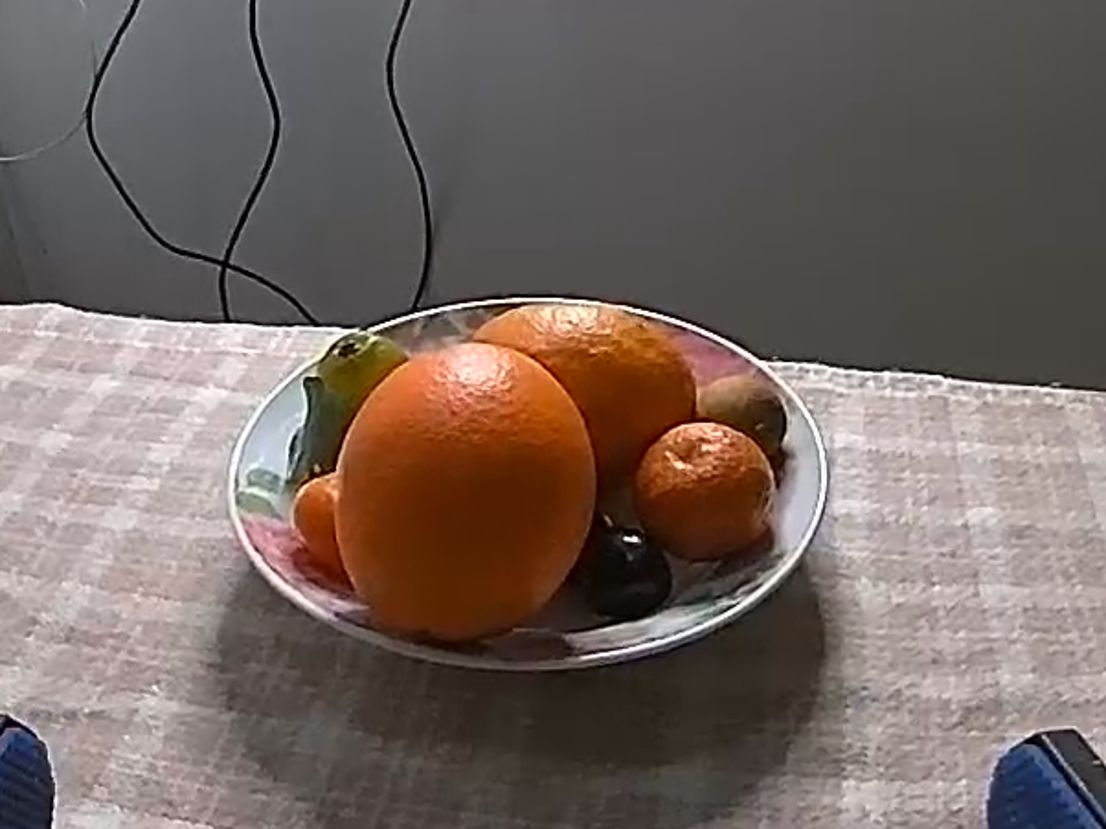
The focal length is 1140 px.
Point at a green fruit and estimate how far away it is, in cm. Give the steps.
Position in the image: (326, 388)
Opposite edges: (288, 470), (376, 336)
Size in pixels = √((376 − 288)² + (470 − 336)²) = 160 px
Actual size ≈ 5.0 cm
Depth = focal length × actual size ÷ size in pixels = 1140 × 5.0 ÷ 160 = 35.6 cm
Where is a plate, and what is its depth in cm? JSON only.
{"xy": [713, 596], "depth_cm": 29.5}
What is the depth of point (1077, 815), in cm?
9.0
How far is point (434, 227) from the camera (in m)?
0.752
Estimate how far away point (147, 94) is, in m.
0.709
